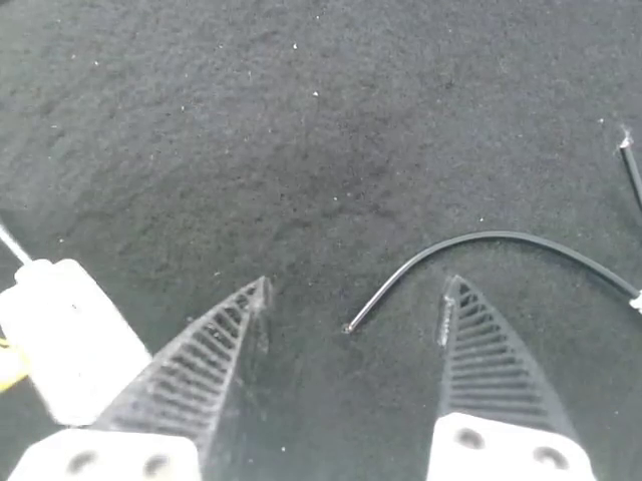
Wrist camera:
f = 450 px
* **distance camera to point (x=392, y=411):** 16.3 cm
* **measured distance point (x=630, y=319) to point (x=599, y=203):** 4.6 cm
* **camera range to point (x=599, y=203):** 18.5 cm
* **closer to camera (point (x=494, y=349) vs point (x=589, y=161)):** Point (x=494, y=349)
